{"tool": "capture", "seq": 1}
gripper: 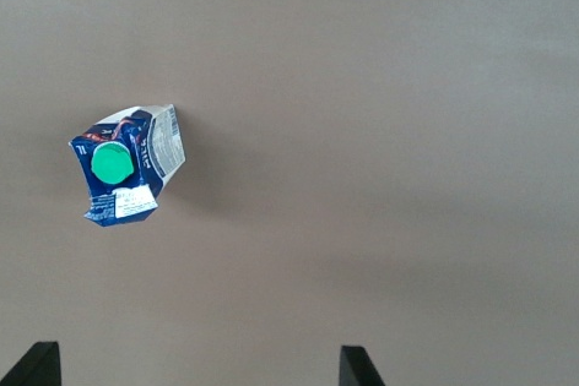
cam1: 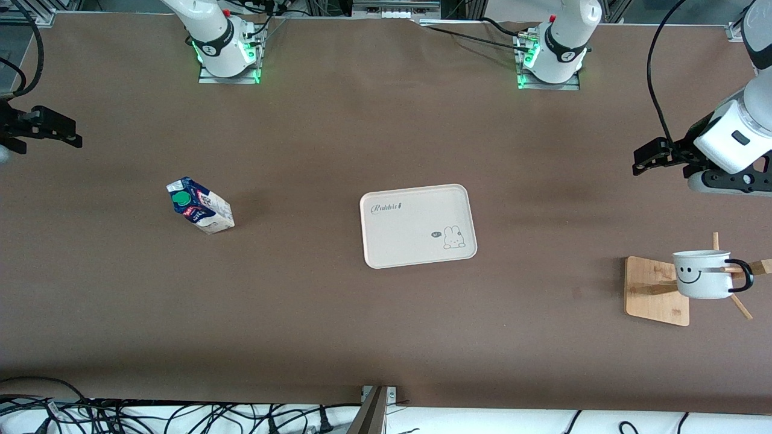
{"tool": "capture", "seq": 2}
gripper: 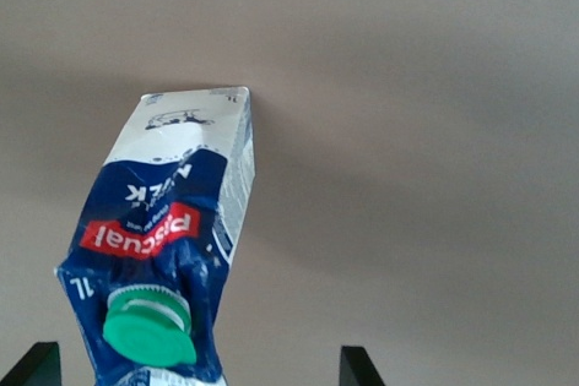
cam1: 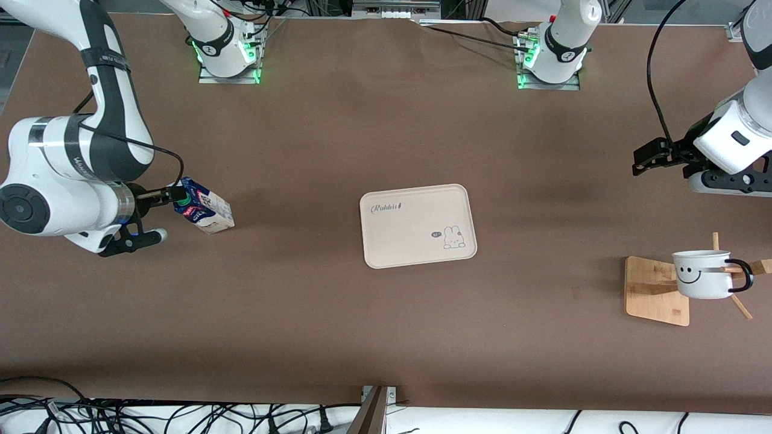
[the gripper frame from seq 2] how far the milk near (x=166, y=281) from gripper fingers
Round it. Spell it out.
Three centimetres.
